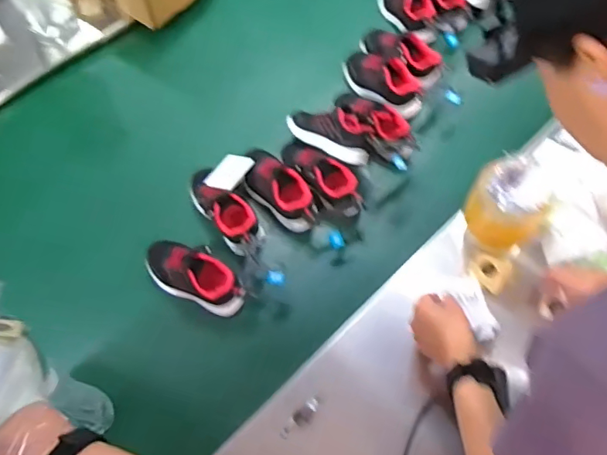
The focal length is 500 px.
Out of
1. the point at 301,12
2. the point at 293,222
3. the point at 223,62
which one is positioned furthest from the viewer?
the point at 301,12

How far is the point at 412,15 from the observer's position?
38.03 inches

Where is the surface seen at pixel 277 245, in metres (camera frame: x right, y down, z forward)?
(-0.043, 0.030, 0.837)

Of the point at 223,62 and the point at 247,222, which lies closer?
the point at 247,222

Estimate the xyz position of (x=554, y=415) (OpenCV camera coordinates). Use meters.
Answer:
(0.155, 0.116, 0.305)

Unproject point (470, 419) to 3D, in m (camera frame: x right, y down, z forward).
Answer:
(0.176, 0.201, 0.520)

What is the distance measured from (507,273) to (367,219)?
235mm

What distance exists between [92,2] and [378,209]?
2.435 ft

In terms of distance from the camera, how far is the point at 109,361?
2.427 ft

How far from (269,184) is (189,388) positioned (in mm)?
336

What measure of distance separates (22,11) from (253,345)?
762 millimetres

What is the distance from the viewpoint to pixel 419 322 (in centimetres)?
64.0

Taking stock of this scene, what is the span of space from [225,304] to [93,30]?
2.156 feet

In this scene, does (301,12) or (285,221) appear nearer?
(285,221)

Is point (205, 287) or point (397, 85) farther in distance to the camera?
point (397, 85)

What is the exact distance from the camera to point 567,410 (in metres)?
0.296

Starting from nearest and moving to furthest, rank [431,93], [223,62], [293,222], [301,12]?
[293,222]
[431,93]
[223,62]
[301,12]

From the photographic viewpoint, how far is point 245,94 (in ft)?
3.586

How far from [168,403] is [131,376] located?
0.066 m

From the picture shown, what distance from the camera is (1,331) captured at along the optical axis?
516 mm

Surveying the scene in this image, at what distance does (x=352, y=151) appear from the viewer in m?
0.821

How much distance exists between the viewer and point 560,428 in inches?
11.93

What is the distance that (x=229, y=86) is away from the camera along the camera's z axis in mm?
1088
